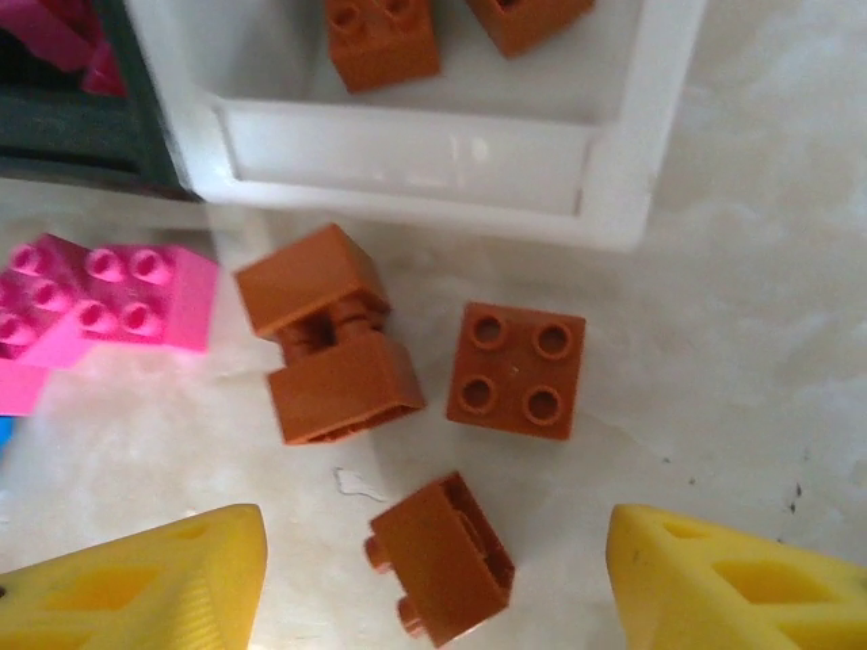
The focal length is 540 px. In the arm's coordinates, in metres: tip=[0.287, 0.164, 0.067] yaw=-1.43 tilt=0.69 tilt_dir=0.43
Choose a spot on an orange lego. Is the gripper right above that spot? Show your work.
Orange lego: pixel (438, 542)
Going straight down, the gripper lands at: (465, 510)
Offset right in the picture ~ -0.005 m
Offset up in the picture ~ -0.007 m
Picture right, in the arm's axes = (cos(yaw), sin(yaw)) = (cos(-1.43), sin(-1.43)) = (0.140, -0.990)
Picture up, in the arm's axes = (-sin(yaw), cos(yaw)) = (0.990, 0.140)
Move = offset right * picture right + offset up * picture up = -0.005 * (0.140, -0.990) + (-0.007) * (0.990, 0.140) = (-0.008, 0.004) m
Goal = tip + move = (0.287, 0.164) + (-0.008, 0.004) = (0.279, 0.168) m
Distance to move = sqrt((-0.008)**2 + 0.004**2) = 0.009 m
Lined up (within 0.02 m)? 0.009 < 0.02, so yes
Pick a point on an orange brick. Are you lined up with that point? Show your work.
Orange brick: pixel (381, 39)
Going straight down, the gripper lands at: (465, 510)
Offset right in the picture ~ -0.023 m
Offset up in the picture ~ 0.131 m
Picture right, in the arm's axes = (cos(yaw), sin(yaw)) = (cos(-1.43), sin(-1.43)) = (0.140, -0.990)
Picture up, in the arm's axes = (-sin(yaw), cos(yaw)) = (0.990, 0.140)
Move = offset right * picture right + offset up * picture up = -0.023 * (0.140, -0.990) + 0.131 * (0.990, 0.140) = (0.126, 0.041) m
Goal = tip + move = (0.287, 0.164) + (0.126, 0.041) = (0.413, 0.205) m
Distance to move = sqrt(0.126**2 + 0.041**2) = 0.133 m
Lined up (within 0.02 m)? 0.133 >= 0.02, so no
